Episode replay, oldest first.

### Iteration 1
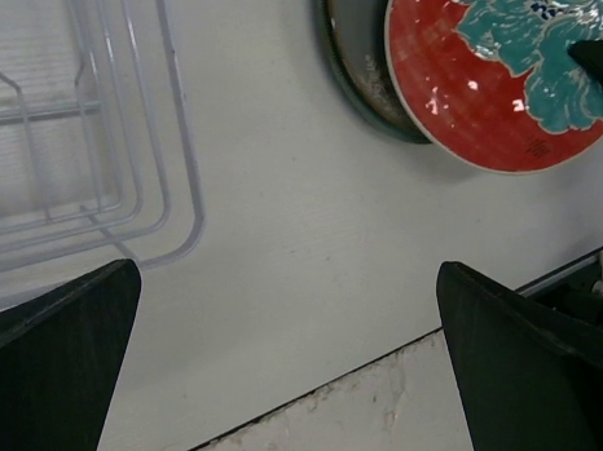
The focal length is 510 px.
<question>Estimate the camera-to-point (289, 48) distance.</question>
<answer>37.8 centimetres</answer>

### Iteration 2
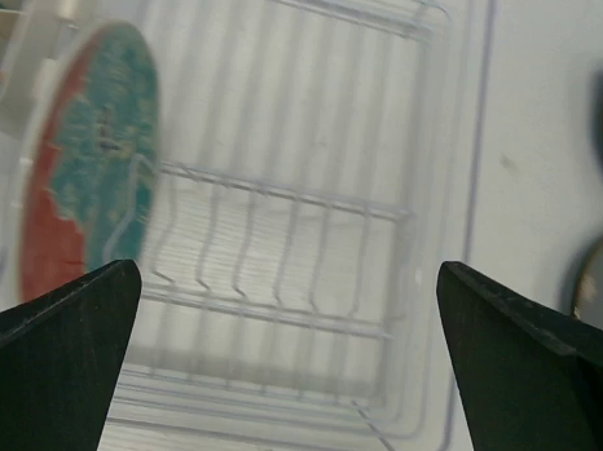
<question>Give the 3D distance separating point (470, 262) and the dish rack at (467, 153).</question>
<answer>11.0 centimetres</answer>
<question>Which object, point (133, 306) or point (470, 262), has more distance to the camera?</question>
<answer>point (470, 262)</answer>
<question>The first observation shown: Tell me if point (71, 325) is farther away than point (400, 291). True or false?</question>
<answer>false</answer>

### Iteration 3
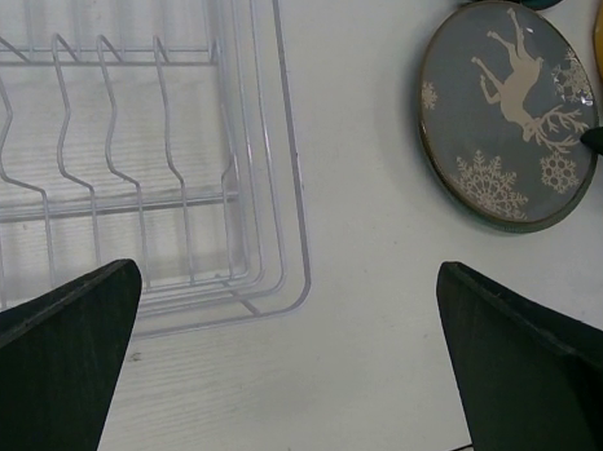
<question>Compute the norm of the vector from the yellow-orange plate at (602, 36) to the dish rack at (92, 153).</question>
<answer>52.0 centimetres</answer>
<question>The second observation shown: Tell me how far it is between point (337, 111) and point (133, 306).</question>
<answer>36.8 centimetres</answer>
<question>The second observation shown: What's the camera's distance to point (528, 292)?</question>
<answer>48.8 centimetres</answer>

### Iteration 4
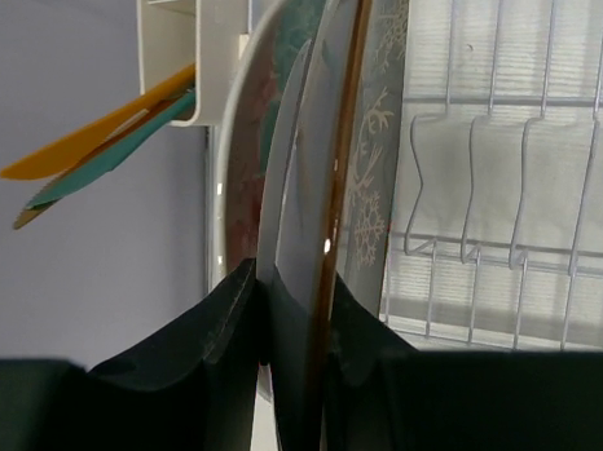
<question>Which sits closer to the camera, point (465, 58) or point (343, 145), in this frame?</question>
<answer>point (343, 145)</answer>

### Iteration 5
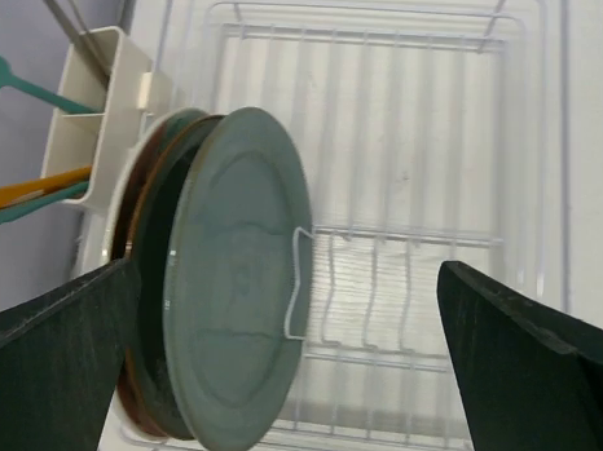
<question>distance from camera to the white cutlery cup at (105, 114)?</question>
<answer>33.4 centimetres</answer>
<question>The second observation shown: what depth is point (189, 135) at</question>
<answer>45.3 centimetres</answer>

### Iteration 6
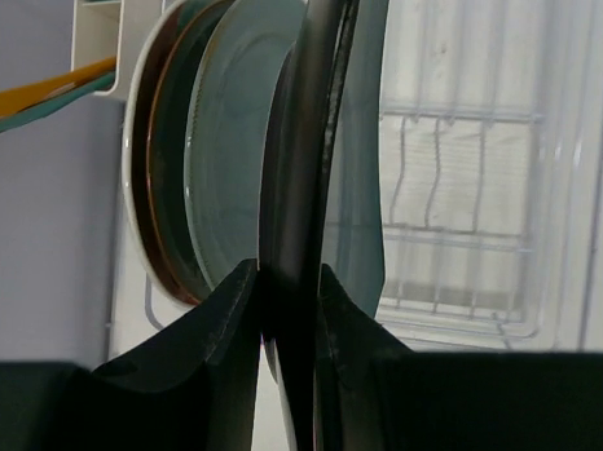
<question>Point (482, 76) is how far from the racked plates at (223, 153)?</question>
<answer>26.4 centimetres</answer>
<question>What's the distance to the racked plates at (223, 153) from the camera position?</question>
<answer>27.7 centimetres</answer>
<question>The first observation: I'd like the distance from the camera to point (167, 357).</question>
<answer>35.3 centimetres</answer>
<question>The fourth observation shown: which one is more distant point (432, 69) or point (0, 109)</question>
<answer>point (432, 69)</answer>
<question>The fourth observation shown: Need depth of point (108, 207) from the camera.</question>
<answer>34.2 centimetres</answer>
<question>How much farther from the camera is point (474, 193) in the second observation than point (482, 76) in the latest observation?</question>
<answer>6.7 centimetres</answer>
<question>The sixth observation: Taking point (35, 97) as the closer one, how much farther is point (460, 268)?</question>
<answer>12.6 centimetres</answer>
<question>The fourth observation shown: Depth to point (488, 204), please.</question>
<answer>35.4 centimetres</answer>
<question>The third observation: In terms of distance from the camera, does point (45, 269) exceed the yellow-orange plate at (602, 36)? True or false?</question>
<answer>false</answer>
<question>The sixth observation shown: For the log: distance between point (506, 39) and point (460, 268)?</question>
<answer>20.0 centimetres</answer>
